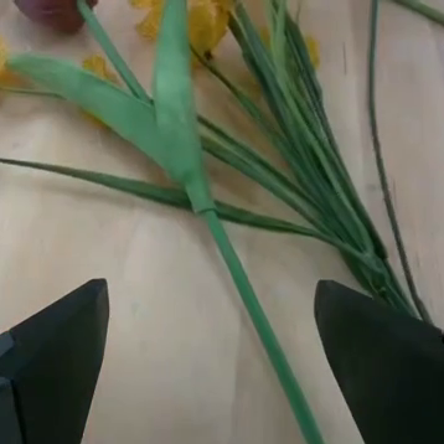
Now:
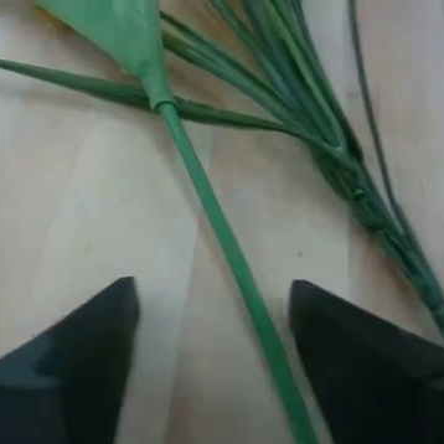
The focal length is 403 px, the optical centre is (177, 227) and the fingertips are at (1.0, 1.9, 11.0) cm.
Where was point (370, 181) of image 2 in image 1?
[393, 279]
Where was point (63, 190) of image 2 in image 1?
[117, 287]
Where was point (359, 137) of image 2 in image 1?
[382, 236]
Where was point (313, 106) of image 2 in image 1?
[340, 209]
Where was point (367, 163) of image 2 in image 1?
[390, 259]
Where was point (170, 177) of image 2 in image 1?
[210, 277]
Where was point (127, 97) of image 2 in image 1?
[167, 200]
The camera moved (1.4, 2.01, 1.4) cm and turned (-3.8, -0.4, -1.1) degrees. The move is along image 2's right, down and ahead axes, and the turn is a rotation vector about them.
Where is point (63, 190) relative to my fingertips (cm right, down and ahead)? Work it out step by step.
Match in image 1: (117, 287)
Lens distortion: small
Without the rotation = (117, 287) rotated by (3.8, 0.4, 1.1) degrees = (119, 259)
Disparity in y = 259 − 190 = 69 px
Pixels from centre = 259 − 227 = 32 px
Depth = (focal length × move down − pixels from centre × move ahead) ÷ disparity = (403 × 2.01 − 32 × 1.4) ÷ 69 = (810.03 − 44.8) ÷ 69 = 765.23 ÷ 69 = 11.1 cm
Right of the camera = (x − centre x) × depth ÷ focal length = (63 − 177) × 11.1 ÷ 403 = -3.1 cm
Down from the camera = (y − centre y) × depth ÷ focal length = (190 − 227) × 11.1 ÷ 403 = -1.0 cm
From the fingertips = (right, down, depth) − fingertips = (-3.1, -1.0, 11.1) − (1.0, 1.9, 11.0) = (-4.1, -2.9, 0.1) cm
Would the fingertips close on that exact spot? no
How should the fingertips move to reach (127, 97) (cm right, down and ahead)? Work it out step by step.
Match in image 1: (167, 200)
Lens distortion: small
Without the rotation = (167, 200) rotated by (3.8, 0.4, 1.1) degrees = (171, 173)
Disparity in y = 173 − 97 = 76 px
Pixels from centre = 173 − 227 = -54 px
Depth = (focal length × move down − pixels from centre × move ahead) ÷ disparity = (403 × 2.01 − (-54) × 1.4) ÷ 76 = (810.03 − (-75.6)) ÷ 76 = 885.63 ÷ 76 = 11.7 cm
Right of the camera = (x − centre x) × depth ÷ focal length = (127 − 177) × 11.7 ÷ 403 = -1.5 cm
Down from the camera = (y − centre y) × depth ÷ focal length = (97 − 227) × 11.7 ÷ 403 = -3.8 cm
From the fingertips = (right, down, depth) − fingertips = (-1.5, -3.8, 11.7) − (1.0, 1.9, 11.0) = (-2.5, -5.7, 0.7) cm
Would the fingertips close on that exact spot? no
